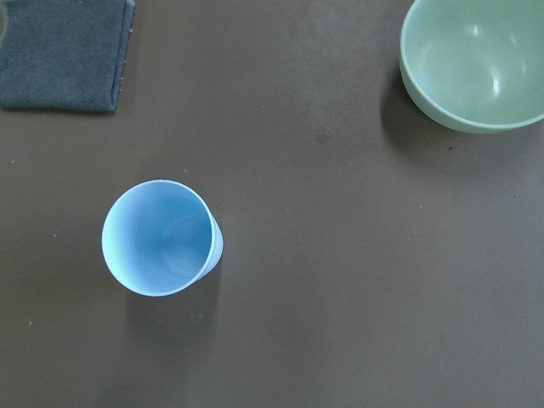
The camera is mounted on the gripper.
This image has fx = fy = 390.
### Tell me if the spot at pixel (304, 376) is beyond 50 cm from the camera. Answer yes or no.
No

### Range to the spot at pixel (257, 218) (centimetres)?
34.3 cm or so.

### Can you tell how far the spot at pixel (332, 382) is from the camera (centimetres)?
Approximately 31.5 cm.

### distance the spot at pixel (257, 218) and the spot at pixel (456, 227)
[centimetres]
Close to 16.8 cm.

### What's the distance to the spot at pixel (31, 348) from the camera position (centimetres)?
Around 33.5 cm.

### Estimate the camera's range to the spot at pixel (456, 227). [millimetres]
The camera is 330 mm from the spot at pixel (456, 227).

